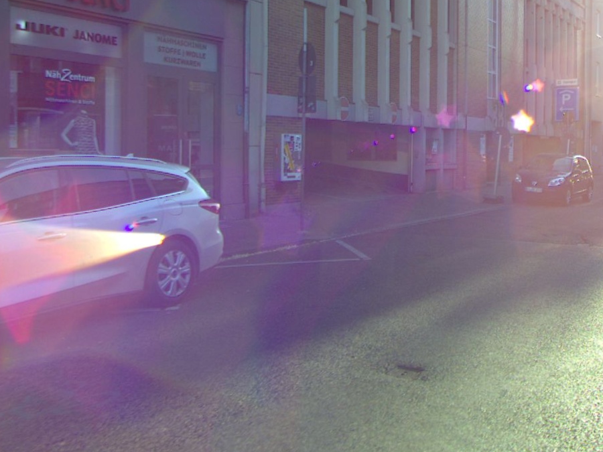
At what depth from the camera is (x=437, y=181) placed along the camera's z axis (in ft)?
71.9

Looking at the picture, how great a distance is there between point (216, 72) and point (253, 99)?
1188mm

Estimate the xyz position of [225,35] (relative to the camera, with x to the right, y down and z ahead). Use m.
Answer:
(-1.53, -3.70, 13.17)

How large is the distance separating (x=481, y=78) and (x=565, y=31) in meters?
11.9

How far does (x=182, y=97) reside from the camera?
1458 cm

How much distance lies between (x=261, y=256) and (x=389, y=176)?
1273cm

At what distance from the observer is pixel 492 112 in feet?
81.0

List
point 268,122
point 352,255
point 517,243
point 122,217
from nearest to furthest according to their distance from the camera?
point 122,217, point 352,255, point 517,243, point 268,122

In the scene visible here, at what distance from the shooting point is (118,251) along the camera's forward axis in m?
6.13

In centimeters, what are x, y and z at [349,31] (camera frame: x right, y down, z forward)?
(129, -496, 1723)

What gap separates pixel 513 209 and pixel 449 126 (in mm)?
6721

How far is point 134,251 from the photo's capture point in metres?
6.26

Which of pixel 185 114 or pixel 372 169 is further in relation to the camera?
pixel 372 169

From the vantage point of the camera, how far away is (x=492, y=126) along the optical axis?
24565 millimetres

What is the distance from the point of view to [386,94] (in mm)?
18404

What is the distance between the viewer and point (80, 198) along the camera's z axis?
5.92m

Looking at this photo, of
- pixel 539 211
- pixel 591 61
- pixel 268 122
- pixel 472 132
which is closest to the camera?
pixel 268 122

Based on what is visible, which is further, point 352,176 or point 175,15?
point 352,176

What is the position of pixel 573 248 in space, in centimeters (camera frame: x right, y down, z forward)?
(402, 32, 974)

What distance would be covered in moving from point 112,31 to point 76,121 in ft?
5.37

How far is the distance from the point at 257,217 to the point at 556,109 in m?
23.2

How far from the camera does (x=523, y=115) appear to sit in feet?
91.6

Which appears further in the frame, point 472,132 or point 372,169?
point 472,132
